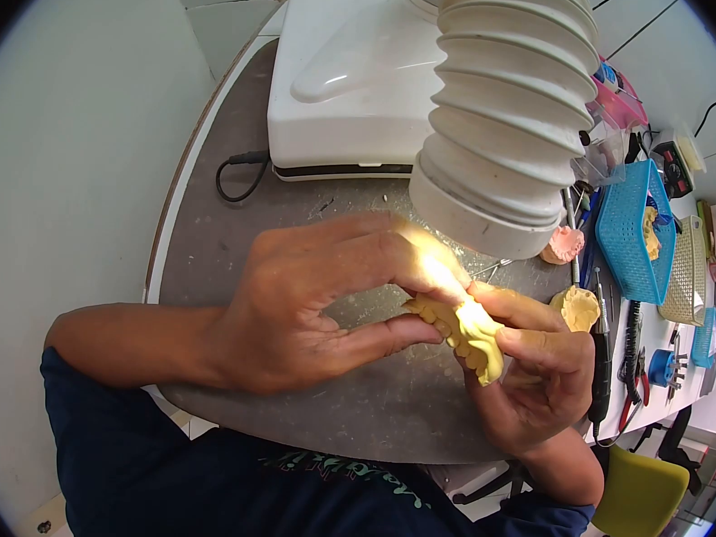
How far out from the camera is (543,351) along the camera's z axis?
96 millimetres

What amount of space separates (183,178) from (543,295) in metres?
0.340

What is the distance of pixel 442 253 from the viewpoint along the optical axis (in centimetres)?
11.3

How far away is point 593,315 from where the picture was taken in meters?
0.194

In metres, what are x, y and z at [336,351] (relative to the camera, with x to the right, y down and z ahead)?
(-0.010, 0.038, 0.123)

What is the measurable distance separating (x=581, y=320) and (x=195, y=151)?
38.9 cm

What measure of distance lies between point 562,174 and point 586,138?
28.2 centimetres

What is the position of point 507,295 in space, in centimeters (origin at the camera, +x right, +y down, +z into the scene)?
(7.0, 1.2, 11.7)

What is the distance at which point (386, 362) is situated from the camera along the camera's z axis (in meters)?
0.200

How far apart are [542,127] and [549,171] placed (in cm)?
1.4

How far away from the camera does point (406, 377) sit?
200mm

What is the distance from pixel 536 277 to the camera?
0.217 metres

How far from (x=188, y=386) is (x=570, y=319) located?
352 millimetres

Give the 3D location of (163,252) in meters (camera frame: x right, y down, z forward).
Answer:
(-0.162, -0.015, 0.191)

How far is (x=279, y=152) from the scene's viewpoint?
0.159m

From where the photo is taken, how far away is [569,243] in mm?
203

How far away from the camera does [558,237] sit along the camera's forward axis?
21.4 cm
